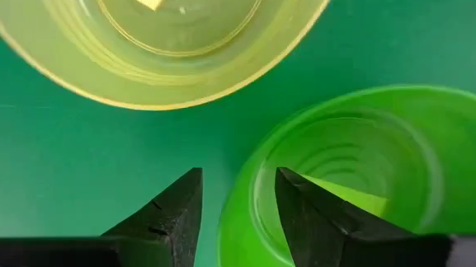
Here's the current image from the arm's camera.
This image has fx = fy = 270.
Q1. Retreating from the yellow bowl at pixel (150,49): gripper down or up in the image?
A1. Down

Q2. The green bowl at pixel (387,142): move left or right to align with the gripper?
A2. Left

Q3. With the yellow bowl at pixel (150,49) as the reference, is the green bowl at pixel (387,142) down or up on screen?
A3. Down

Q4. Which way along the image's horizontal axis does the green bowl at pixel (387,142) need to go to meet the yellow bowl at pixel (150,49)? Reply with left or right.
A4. Left

